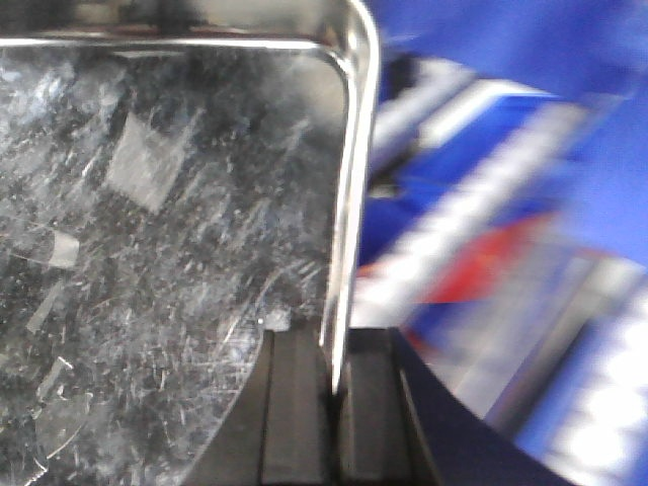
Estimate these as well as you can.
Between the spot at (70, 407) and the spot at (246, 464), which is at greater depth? The spot at (70, 407), it's more distant.
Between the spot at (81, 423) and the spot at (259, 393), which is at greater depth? The spot at (81, 423), it's more distant.
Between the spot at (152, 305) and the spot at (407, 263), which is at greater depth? The spot at (407, 263), it's more distant.
